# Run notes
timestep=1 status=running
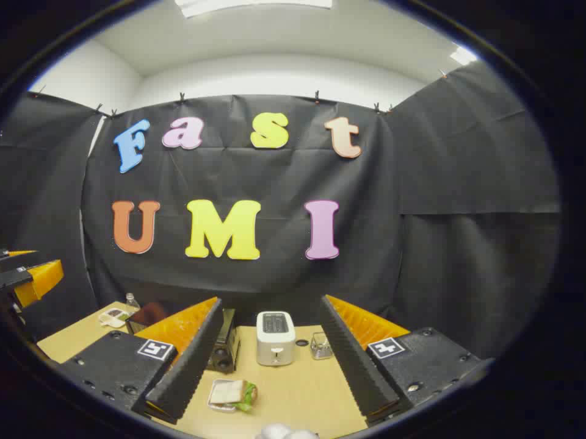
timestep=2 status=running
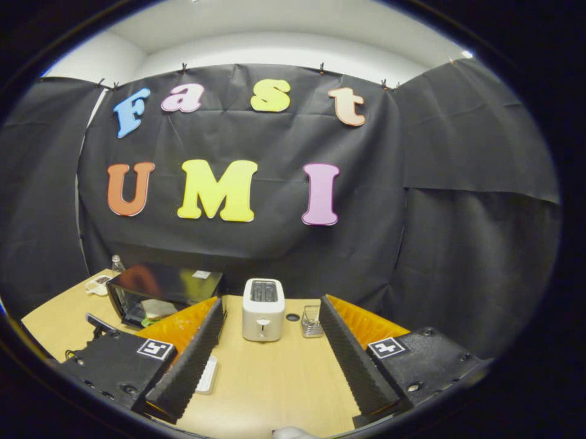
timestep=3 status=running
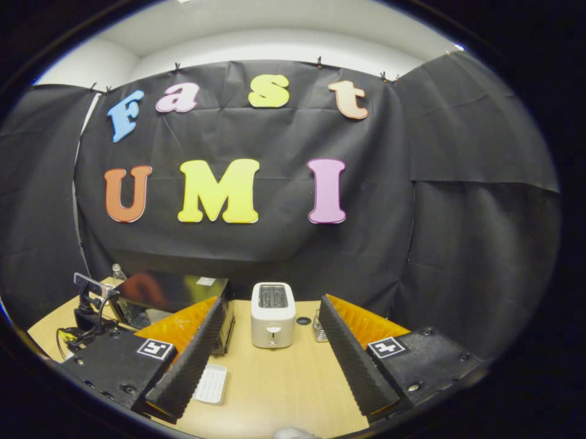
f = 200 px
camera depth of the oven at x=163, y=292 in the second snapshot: 398 millimeters
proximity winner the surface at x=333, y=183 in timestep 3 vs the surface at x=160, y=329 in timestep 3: the surface at x=160, y=329 in timestep 3
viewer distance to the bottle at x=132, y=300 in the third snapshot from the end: 519 millimeters
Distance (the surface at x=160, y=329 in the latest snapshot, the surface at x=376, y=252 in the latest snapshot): 921 millimeters
